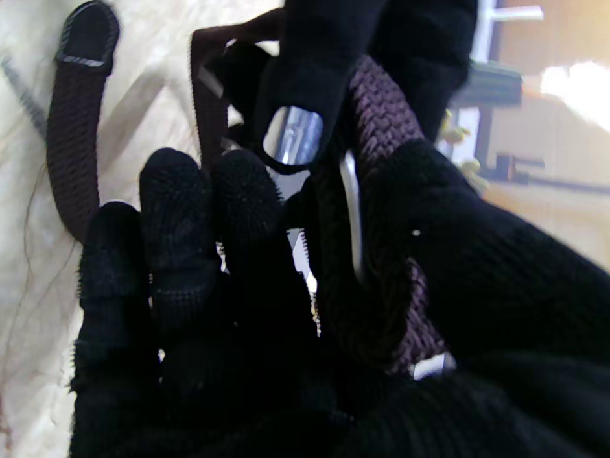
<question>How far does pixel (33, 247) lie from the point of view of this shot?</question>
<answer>20.0 centimetres.</answer>
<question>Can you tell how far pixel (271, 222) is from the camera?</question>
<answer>9.2 centimetres.</answer>
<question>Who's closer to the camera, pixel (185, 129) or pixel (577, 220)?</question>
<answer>Pixel (185, 129).</answer>
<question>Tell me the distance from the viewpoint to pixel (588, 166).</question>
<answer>45.6 centimetres.</answer>
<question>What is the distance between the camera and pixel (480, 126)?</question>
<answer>51.9 centimetres.</answer>
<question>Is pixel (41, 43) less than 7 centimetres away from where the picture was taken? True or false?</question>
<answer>False.</answer>
